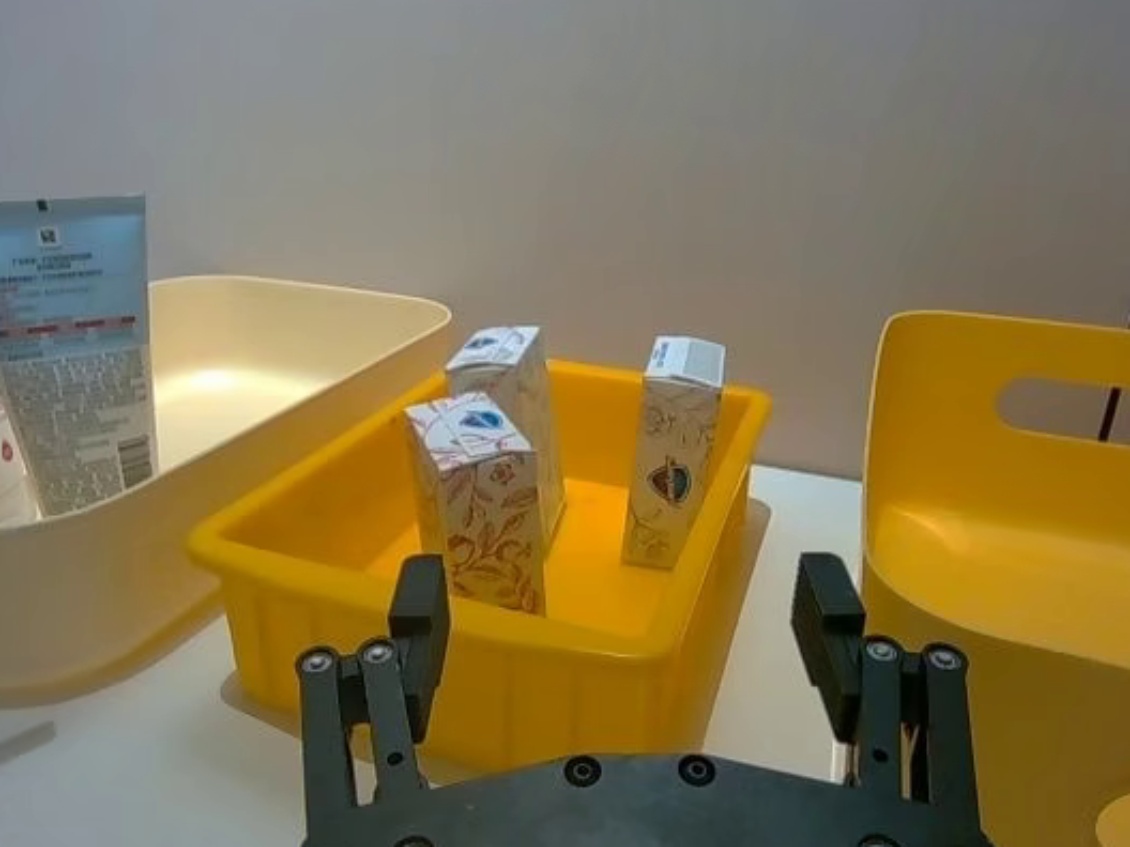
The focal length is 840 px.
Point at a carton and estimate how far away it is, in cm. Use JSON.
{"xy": [683, 379], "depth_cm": 37.1}
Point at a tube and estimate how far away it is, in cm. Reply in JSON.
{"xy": [50, 272], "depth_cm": 34.9}
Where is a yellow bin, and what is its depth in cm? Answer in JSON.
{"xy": [1083, 563], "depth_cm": 42.8}
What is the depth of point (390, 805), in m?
0.11
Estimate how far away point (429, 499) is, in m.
0.32
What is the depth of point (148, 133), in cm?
61.8
